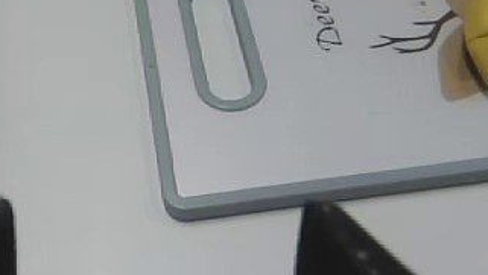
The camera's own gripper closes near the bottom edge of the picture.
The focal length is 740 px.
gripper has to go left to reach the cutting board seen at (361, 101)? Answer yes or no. No
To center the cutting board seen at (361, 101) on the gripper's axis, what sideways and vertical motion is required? 0.117 m right, 0.095 m down
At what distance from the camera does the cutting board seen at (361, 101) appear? Around 0.413 m
